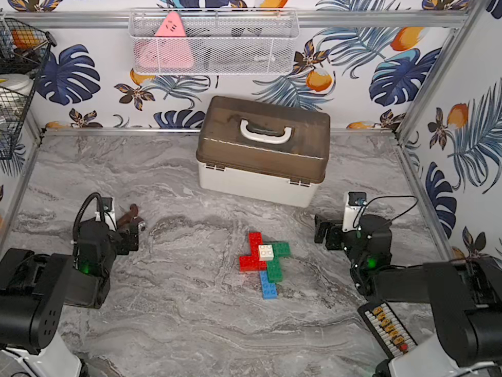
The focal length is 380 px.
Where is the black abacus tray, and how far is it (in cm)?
(381, 318), 85.0 cm
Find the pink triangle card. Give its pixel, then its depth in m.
(165, 51), 0.890 m
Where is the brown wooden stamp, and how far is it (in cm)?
(131, 217), 100.6 cm
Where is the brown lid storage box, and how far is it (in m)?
(247, 151), 0.918 m
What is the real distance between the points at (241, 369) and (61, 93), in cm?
90.5
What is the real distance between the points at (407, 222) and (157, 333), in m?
0.709
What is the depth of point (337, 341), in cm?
84.6
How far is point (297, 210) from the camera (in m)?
1.057
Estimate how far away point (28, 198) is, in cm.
109.3
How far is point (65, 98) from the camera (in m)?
1.184
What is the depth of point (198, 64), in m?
0.914
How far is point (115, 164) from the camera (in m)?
1.158
